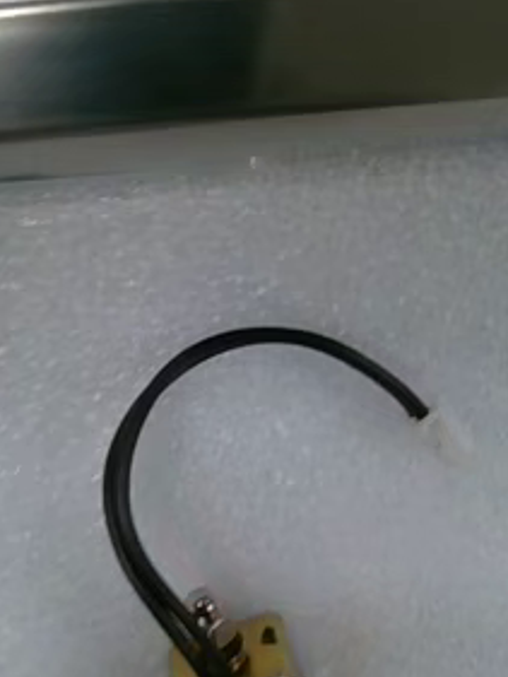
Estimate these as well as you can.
- what is distance of pixel column 487, row 507 to the camera
Answer in meters. Just the number.
= 0.123
- how far is it pixel column 412, row 232 to pixel column 506, row 434
Answer in meters. Just the number.
= 0.029
- distance from camera to pixel column 350, row 68? Answer in meters. Just the number.
= 0.080
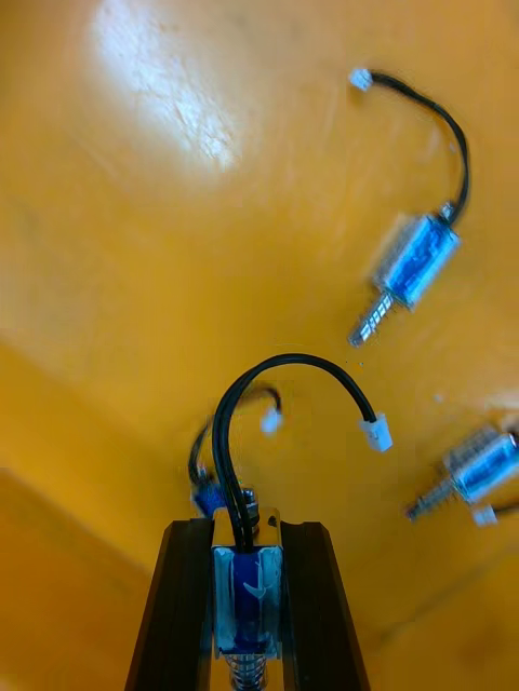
- what is distance of pixel column 91, row 624 to the camera
Answer in meters. Just the number.
= 0.211
- how far is it pixel column 85, row 244 to pixel column 91, row 624
Answer in meters. Just the number.
= 0.188
- distance from camera to pixel column 403, row 481? Answer in meters. Just the number.
= 0.186
